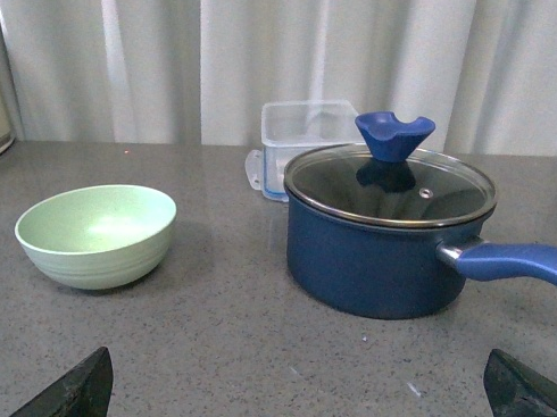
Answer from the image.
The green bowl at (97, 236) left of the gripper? yes
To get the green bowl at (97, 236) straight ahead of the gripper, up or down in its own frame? down
